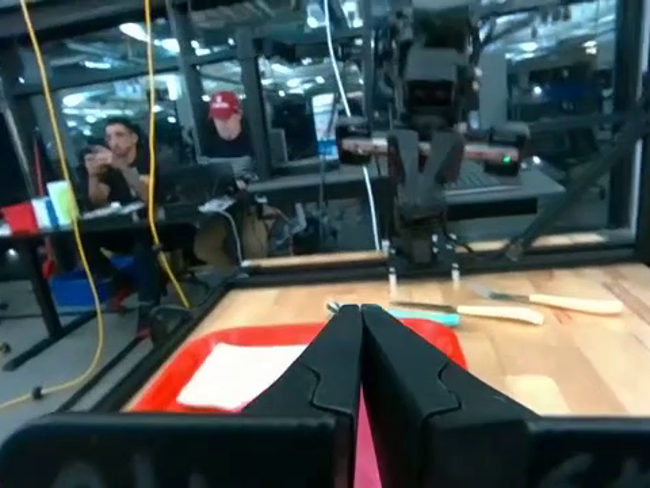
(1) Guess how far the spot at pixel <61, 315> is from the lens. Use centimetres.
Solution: 344.9
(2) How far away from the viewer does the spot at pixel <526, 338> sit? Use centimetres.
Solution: 54.4
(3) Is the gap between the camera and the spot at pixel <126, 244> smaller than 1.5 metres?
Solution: no
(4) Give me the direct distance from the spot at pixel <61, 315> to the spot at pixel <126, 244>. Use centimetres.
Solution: 91.7
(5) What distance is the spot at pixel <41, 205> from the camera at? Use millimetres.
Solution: 2574
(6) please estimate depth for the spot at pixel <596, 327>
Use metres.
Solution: 0.551
